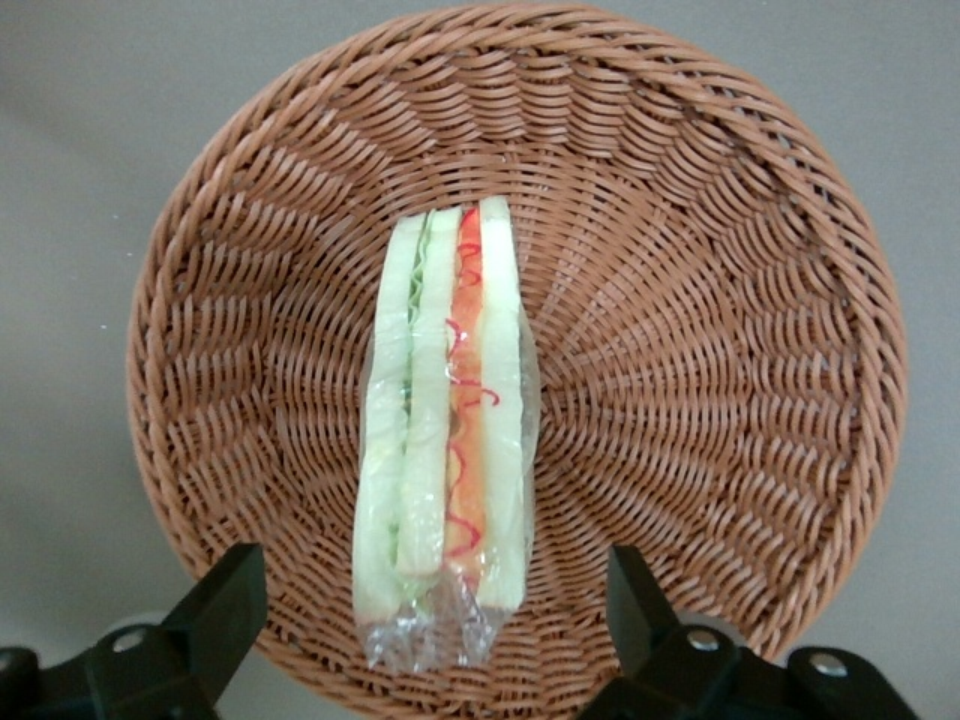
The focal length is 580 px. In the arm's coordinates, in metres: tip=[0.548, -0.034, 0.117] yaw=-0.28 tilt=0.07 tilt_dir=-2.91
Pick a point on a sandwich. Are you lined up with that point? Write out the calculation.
Sandwich: pixel (446, 450)
Where the gripper would land: (441, 554)
Error right in the picture ~ 0.001 m
Error up in the picture ~ 0.026 m
Picture right, in the arm's axes = (cos(yaw), sin(yaw)) = (cos(-0.28), sin(-0.28)) = (0.961, -0.276)
Picture up, in the arm's axes = (-sin(yaw), cos(yaw)) = (0.276, 0.961)
Move = error right * picture right + error up * picture up = 0.001 * (0.961, -0.276) + 0.026 * (0.276, 0.961) = (0.008, 0.025) m
New position = tip + move = (0.548, -0.034) + (0.008, 0.025) = (0.556, -0.009) m
Distance to move = sqrt(0.008**2 + 0.025**2) = 0.026 m
Lined up (within 0.02 m)? 0.026 >= 0.02, so no
